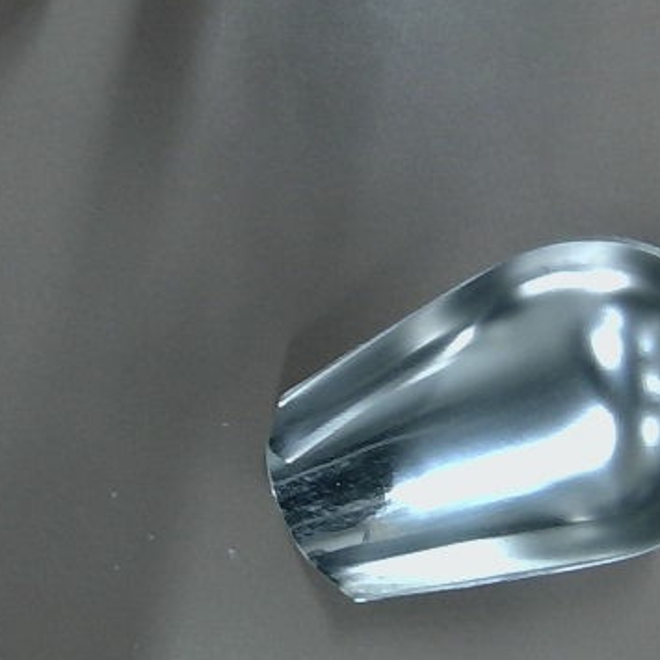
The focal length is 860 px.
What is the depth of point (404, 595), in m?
0.280
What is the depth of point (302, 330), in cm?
29.1
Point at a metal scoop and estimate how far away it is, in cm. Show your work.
Location: (554, 419)
Edges: (549, 246), (612, 559)
Apparent size = sqrt((612 - 549)^2 + (559 - 246)^2) = 319 px
Actual size: about 9.8 cm
Depth = focal length * actual size / apparent size = 860 * 9.8 / 319 = 26.4 cm
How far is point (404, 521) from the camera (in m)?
0.276
